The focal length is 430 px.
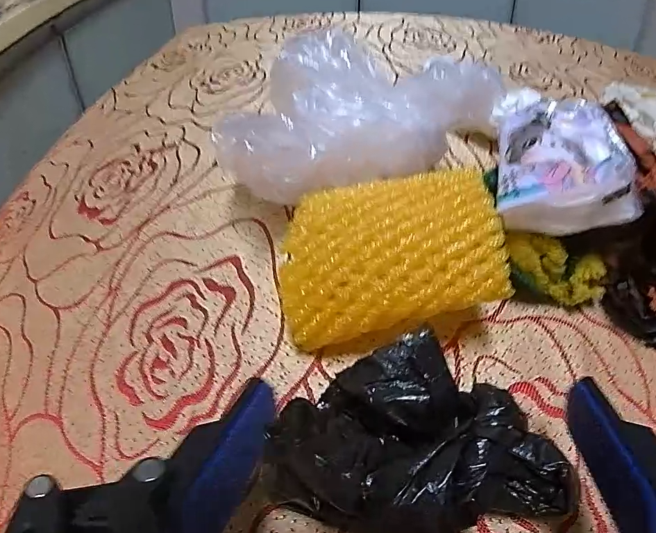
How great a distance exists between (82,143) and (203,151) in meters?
0.128

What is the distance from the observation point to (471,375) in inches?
5.61

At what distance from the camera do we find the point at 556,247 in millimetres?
143

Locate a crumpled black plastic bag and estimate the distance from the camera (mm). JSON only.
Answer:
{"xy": [413, 458], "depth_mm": 96}

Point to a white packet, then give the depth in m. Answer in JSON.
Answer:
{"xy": [566, 171], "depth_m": 0.130}

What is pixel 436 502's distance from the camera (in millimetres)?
88

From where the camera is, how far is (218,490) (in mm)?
81

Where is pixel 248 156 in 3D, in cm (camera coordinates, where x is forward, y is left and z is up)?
(17.0, 3.4, 4.4)

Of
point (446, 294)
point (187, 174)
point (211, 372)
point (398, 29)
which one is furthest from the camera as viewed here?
point (398, 29)

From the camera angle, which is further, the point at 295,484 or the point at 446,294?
the point at 446,294

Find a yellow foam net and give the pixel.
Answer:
(391, 262)

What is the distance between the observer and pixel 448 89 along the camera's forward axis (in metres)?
0.177

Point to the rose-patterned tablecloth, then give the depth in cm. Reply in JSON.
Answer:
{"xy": [70, 340], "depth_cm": 16.8}

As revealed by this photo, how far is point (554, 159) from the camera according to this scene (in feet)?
0.446

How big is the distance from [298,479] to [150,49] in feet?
3.063

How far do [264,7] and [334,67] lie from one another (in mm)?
868

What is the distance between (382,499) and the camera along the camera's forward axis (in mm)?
90

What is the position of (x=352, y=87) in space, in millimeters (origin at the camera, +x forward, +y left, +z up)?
(168, -8, 74)

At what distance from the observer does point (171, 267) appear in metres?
0.192

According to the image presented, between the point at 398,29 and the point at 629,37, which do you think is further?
the point at 629,37

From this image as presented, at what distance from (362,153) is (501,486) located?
0.430 feet
